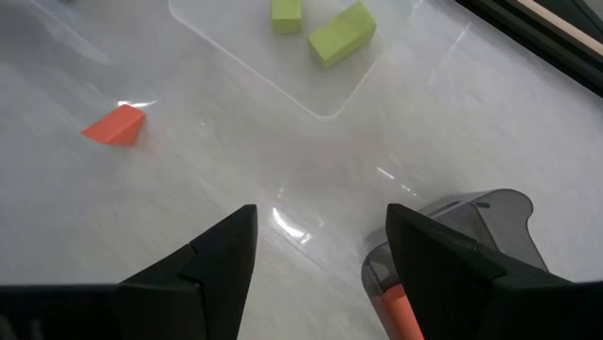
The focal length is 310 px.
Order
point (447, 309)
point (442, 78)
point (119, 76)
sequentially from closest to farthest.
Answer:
point (447, 309)
point (442, 78)
point (119, 76)

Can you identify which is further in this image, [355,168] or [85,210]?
[85,210]

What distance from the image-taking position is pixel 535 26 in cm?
29.3

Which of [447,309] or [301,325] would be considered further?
[301,325]

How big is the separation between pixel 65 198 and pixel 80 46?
17.4 cm

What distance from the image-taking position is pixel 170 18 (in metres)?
0.338

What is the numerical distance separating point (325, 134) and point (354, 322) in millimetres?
195

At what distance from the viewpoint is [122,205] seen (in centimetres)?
34.0

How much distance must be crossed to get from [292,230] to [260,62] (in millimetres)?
181

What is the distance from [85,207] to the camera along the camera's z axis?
34.5 centimetres

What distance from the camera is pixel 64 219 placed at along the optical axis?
347mm

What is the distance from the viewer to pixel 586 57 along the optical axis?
289mm

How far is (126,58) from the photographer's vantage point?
13.49 inches

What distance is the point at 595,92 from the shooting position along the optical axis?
0.295 metres

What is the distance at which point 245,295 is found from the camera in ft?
0.299

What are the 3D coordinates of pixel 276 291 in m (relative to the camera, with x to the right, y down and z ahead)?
(-0.026, 0.127, 0.323)

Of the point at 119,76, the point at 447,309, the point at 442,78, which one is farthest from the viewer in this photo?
the point at 119,76

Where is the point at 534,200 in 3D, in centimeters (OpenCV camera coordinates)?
(22.8, 3.0, 30.0)

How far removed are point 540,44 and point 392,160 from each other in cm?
17.8

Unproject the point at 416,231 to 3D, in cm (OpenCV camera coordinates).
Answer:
(3.2, 1.7, 8.5)

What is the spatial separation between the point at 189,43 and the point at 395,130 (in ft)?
0.787

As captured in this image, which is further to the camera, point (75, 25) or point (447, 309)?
point (75, 25)

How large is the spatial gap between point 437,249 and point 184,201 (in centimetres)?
30.4
